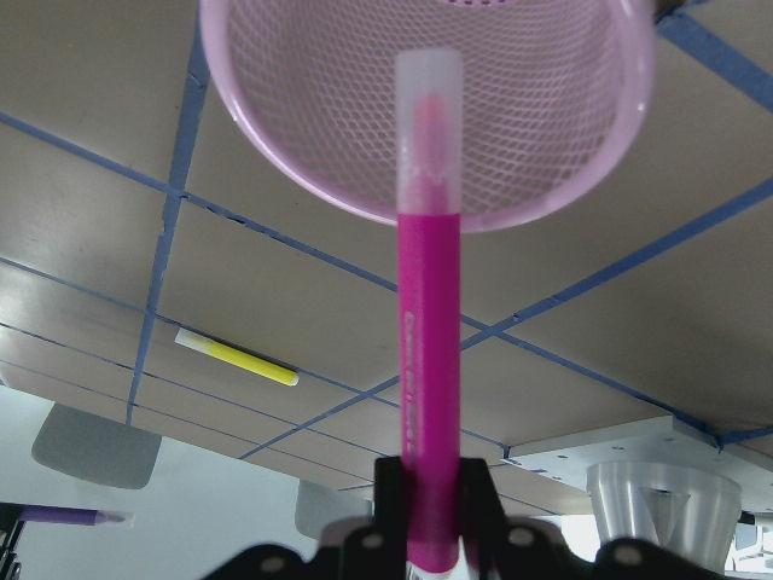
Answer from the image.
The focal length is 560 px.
[request] I'm teleoperating. How do I nudge the gripper in its own frame to get to the pink pen near (428, 71)?
[reply] left by 3mm; up by 109mm; back by 29mm
